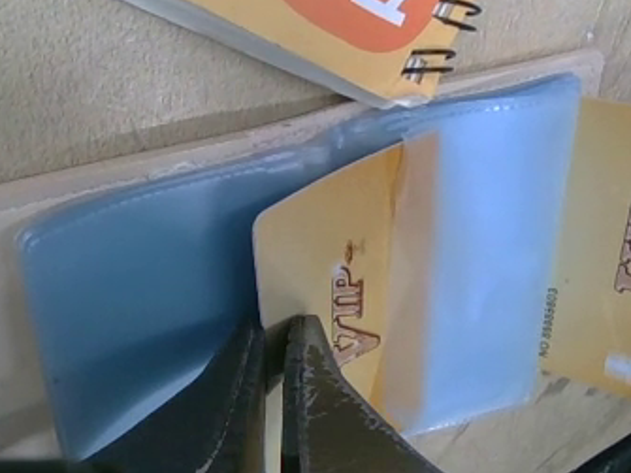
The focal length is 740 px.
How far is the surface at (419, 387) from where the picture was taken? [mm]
192 millimeters

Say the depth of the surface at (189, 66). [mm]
128 millimeters

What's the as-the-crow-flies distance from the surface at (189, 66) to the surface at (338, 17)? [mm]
27 millimeters

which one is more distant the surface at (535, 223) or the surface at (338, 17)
the surface at (535, 223)

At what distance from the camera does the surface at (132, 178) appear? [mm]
132 millimeters

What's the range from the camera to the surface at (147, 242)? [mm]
131 millimeters

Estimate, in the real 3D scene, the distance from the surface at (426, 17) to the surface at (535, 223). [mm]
72 millimeters

